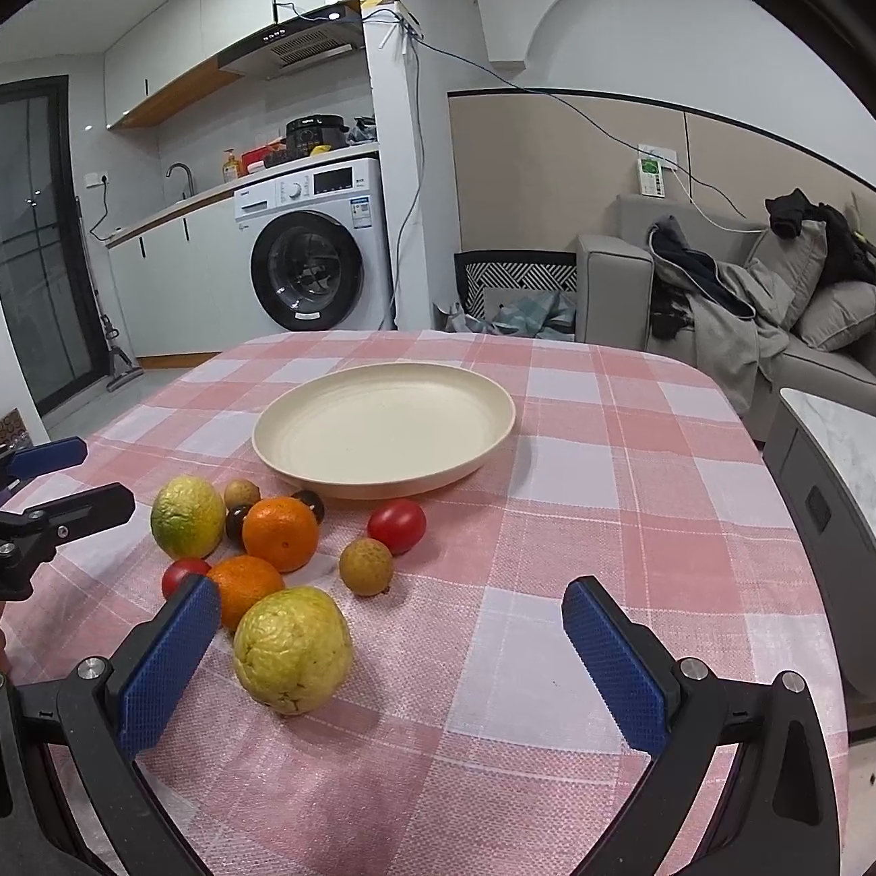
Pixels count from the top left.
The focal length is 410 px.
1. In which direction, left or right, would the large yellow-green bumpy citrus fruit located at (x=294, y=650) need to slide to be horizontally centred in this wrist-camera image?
right
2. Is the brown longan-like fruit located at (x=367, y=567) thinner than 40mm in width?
Yes.
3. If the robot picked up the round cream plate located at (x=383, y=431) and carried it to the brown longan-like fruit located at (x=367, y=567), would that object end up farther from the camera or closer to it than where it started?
closer
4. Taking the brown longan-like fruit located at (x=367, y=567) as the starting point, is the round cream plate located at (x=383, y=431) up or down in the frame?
up
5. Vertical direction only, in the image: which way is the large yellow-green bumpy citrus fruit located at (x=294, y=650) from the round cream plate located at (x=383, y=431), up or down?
down
